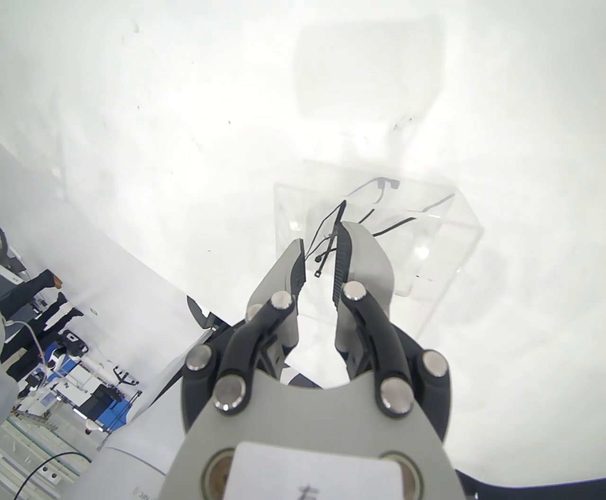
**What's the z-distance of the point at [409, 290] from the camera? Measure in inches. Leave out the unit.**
6.6

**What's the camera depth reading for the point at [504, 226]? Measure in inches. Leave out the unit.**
4.9

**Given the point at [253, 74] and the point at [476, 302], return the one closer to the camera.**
point at [253, 74]

